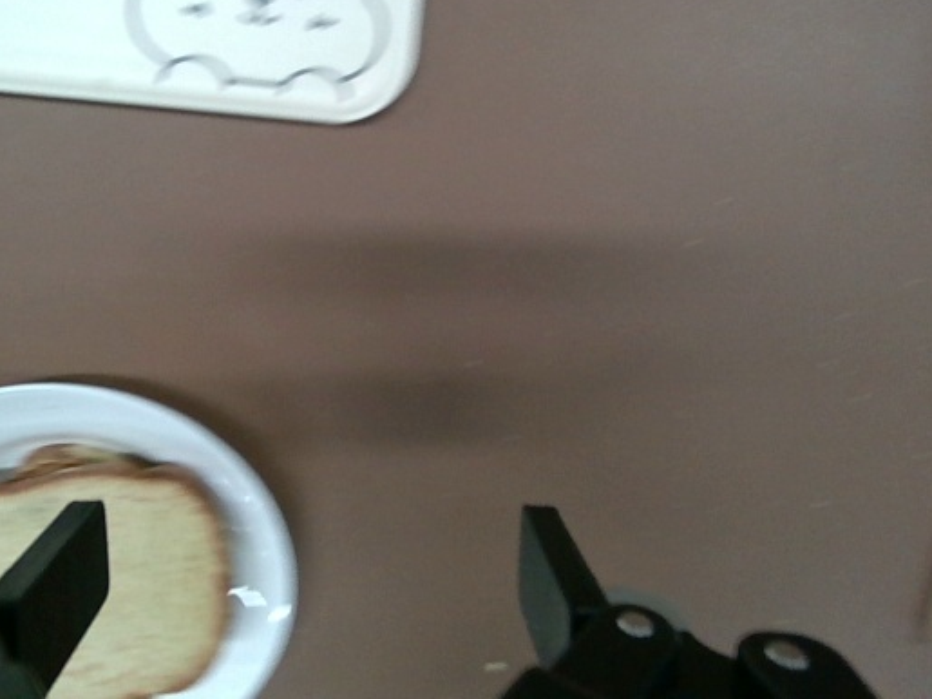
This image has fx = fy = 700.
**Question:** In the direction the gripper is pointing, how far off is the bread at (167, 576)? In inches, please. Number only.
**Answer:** 6.1

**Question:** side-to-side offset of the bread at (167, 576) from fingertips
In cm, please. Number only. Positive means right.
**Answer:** -8.2

